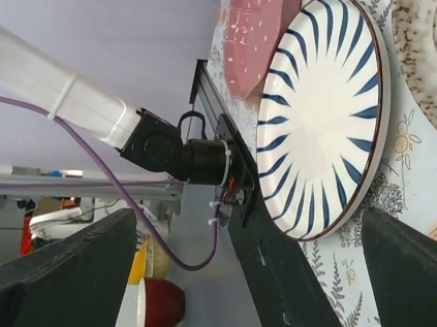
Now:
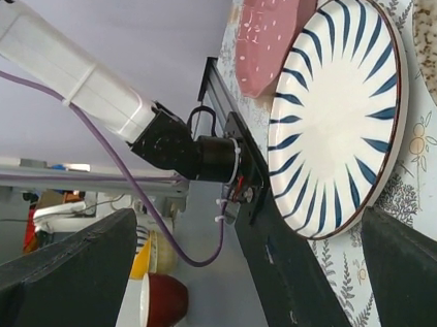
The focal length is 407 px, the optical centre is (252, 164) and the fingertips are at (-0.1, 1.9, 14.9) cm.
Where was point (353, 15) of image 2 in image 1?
[336, 15]
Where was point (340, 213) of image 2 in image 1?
[328, 213]
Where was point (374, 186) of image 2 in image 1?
[359, 185]
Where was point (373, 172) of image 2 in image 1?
[358, 171]
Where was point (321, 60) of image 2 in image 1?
[306, 60]
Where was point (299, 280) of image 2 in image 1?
[291, 281]
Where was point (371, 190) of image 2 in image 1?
[356, 189]
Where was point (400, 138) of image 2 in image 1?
[383, 137]
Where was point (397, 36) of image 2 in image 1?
[378, 34]
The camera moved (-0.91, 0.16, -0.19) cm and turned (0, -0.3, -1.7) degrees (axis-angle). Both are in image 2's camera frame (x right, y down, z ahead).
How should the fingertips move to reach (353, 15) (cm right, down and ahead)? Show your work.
Same point in image 1: (336, 15)
Lens distortion: small, but the shift is too small to rely on once the turn is undone
Depth ≈ 32.3 cm
Right of the camera = (x - centre x) * depth / focal length = (353 - 252) * 32.3 / 407 = 8.0 cm
Down from the camera = (y - centre y) * depth / focal length = (15 - 164) * 32.3 / 407 = -11.8 cm
Offset = (right, down, depth) - fingertips = (8.0, -11.8, 32.3) - (-0.1, 1.9, 14.9) = (8.1, -13.7, 17.4) cm
Would closing now pinch that exact spot? no
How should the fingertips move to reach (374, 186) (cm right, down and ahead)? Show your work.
Same point in image 1: (359, 185)
Lens distortion: small
Corrected for the turn = (359, 185) rotated by (0, 0.3, 1.7) degrees = (361, 188)
Parallax in x = 361 - 374 = -13 px
Pixels from centre = 361 - 252 = 109 px
Depth = (focal length * move right - pixels from centre * move ahead) / parallax = (407 * (-0.91) - 109 * (-0.19)) / (-13) = (-370.37 - (-20.71)) / (-13) = -349.66 / (-13) = 26.9 cm
Right of the camera = (x - centre x) * depth / focal length = (374 - 252) * 26.9 / 407 = 8.1 cm
Down from the camera = (y - centre y) * depth / focal length = (186 - 164) * 26.9 / 407 = 1.5 cm
Offset = (right, down, depth) - fingertips = (8.1, 1.5, 26.9) - (-0.1, 1.9, 14.9) = (8.2, -0.4, 12.0) cm
Would closing now pinch that exact spot? no
